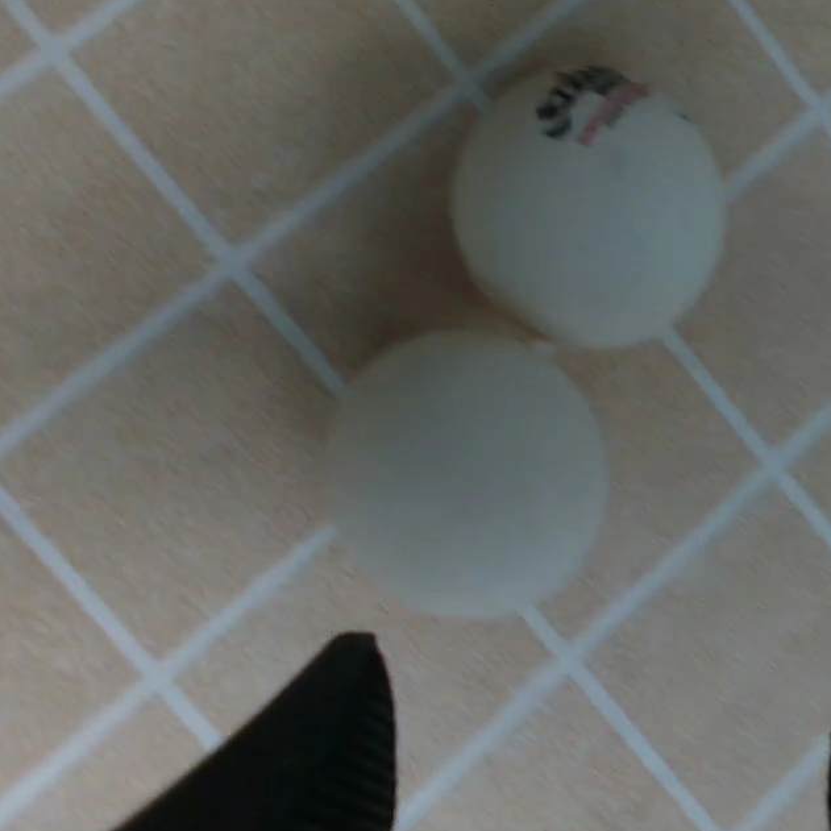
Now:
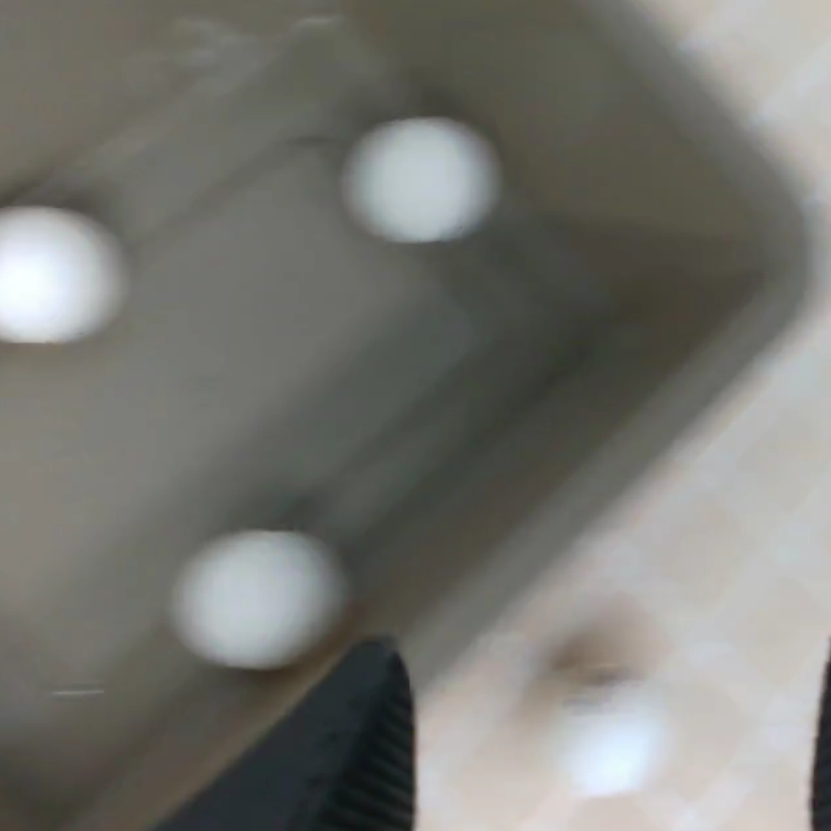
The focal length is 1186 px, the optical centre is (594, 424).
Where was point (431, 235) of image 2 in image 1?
out of view
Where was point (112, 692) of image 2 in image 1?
out of view
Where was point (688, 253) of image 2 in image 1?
out of view
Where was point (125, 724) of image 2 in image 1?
out of view
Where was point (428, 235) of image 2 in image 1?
out of view
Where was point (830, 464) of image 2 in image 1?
out of view
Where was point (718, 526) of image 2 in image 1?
out of view
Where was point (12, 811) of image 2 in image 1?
out of view
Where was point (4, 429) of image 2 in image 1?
out of view
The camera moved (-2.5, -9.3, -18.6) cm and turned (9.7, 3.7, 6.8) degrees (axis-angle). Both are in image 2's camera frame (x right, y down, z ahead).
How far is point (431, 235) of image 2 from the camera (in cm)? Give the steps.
In image 1: out of view, so can't triangulate
Depth ≈ 40.1 cm
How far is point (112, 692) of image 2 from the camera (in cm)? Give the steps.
In image 1: out of view, so can't triangulate
Depth ≈ 34.8 cm
